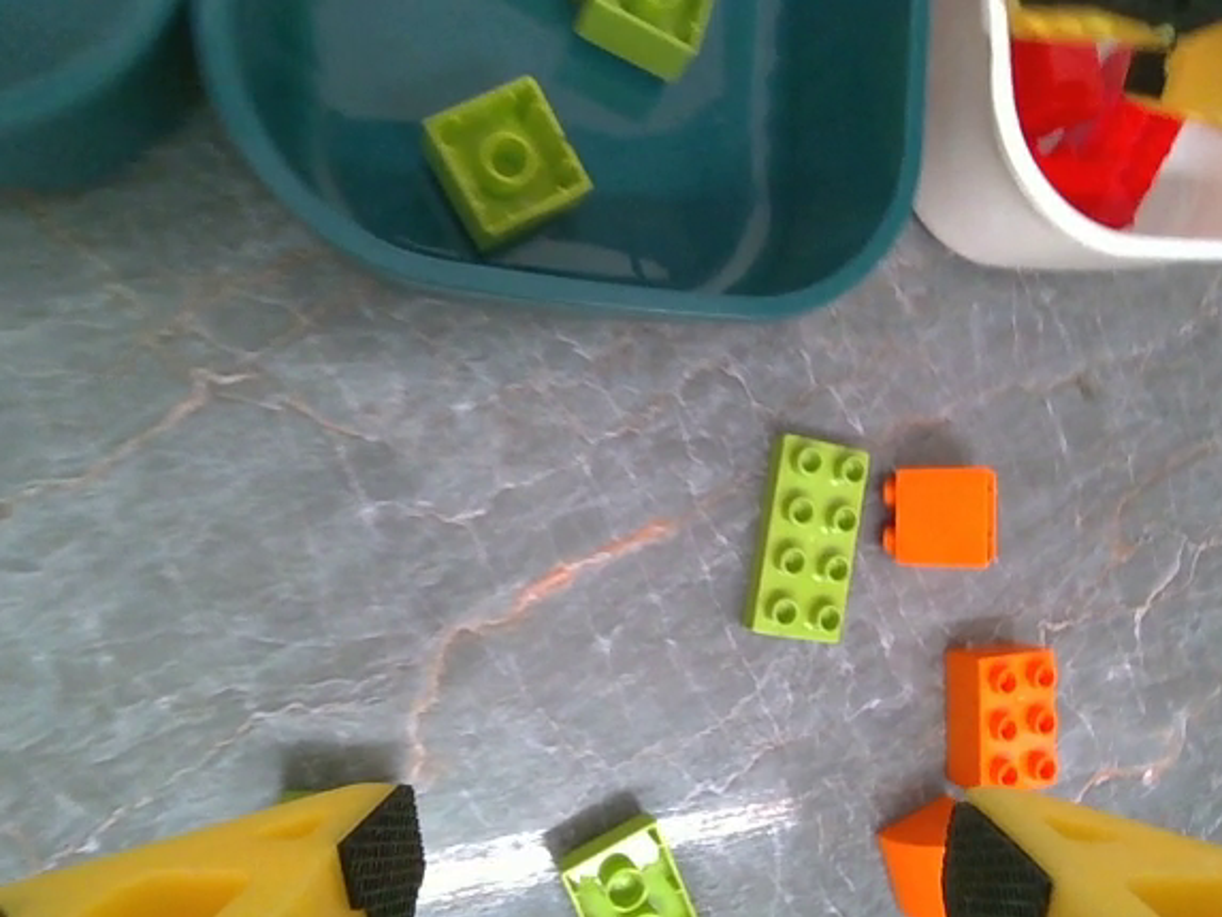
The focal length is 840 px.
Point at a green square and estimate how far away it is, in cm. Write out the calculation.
Pixel: (500, 154)
Endpoints: (471, 99), (537, 224)
Size in the image = √((537 − 471)² + (224 − 99)²) = 141 px
True size ≈ 3.5 cm
Depth = focal length × true size / size in the image = 840 × 3.5 / 141 = 20.9 cm
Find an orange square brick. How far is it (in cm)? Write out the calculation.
Pixel: (1003, 687)
Endpoints: (947, 717), (1056, 717)
Size in the image = 1056 − 947 = 109 px
True size ≈ 3.7 cm
Depth = focal length × true size / size in the image = 840 × 3.7 / 109 = 28.5 cm
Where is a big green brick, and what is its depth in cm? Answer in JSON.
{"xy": [623, 883], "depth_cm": 25.1}
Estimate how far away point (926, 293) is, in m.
0.29
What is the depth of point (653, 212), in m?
0.26
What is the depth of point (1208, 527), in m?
0.34
